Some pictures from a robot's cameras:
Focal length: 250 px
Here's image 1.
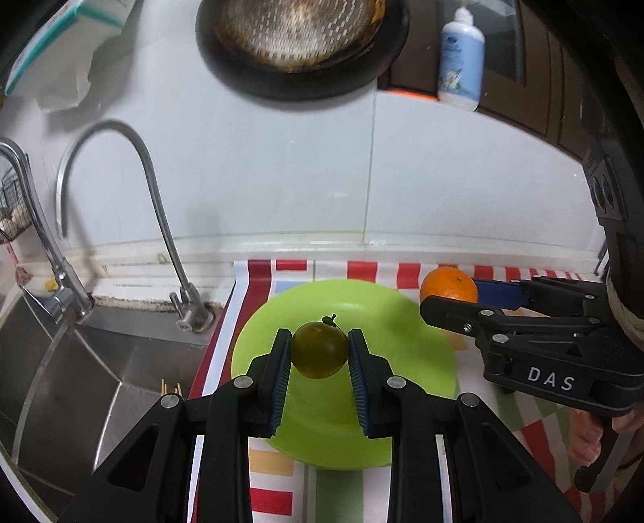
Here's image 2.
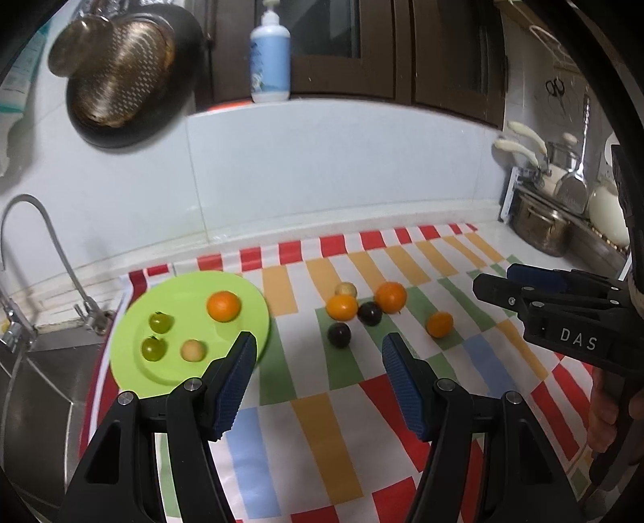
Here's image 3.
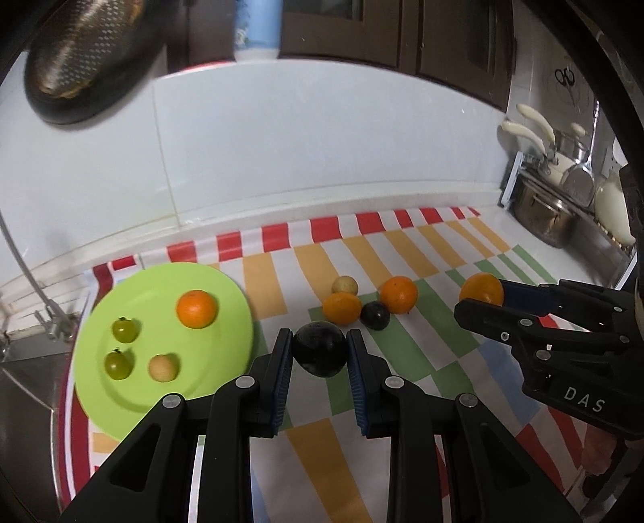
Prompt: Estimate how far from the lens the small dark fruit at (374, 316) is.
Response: about 8.9 inches

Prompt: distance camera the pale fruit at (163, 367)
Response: about 6.6 inches

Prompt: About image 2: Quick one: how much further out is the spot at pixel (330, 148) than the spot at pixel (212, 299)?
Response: about 3.0 inches

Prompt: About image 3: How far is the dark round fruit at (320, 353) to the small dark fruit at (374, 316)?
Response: about 5.3 inches

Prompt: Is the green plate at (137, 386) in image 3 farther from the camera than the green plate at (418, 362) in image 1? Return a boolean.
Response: false

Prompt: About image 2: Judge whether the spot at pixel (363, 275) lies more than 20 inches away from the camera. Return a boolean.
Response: false

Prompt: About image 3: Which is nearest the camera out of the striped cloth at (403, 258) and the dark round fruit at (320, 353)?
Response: the dark round fruit

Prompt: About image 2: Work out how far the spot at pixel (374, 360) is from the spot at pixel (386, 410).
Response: about 2.4 inches

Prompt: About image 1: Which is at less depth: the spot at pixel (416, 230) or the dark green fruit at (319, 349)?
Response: the dark green fruit at (319, 349)

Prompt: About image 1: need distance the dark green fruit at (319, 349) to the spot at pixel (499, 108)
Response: about 17.4 inches

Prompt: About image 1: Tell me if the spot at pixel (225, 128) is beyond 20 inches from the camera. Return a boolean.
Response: false

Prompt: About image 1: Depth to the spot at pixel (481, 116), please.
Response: about 8.5 inches

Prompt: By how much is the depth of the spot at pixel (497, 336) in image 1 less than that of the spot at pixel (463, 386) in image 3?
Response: 4.4 inches

